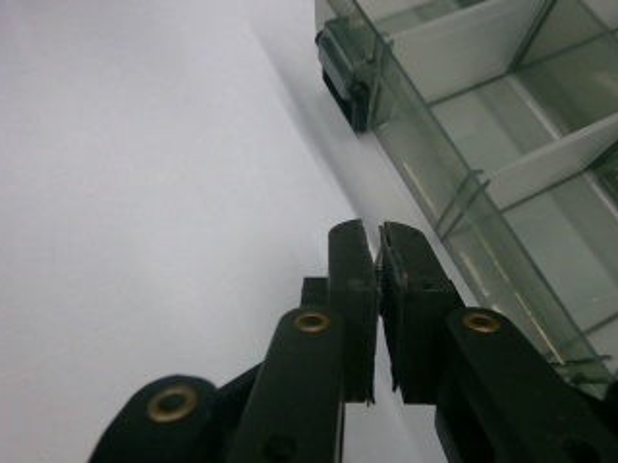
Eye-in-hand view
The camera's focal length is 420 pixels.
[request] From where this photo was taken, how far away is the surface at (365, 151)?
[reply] roughly 0.151 m
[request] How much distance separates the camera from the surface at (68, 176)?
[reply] roughly 0.152 m
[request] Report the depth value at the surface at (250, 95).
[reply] roughly 0.162 m
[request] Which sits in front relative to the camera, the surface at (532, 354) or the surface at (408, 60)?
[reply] the surface at (532, 354)
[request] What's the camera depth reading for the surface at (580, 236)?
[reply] roughly 0.135 m
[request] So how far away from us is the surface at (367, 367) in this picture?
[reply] roughly 0.076 m
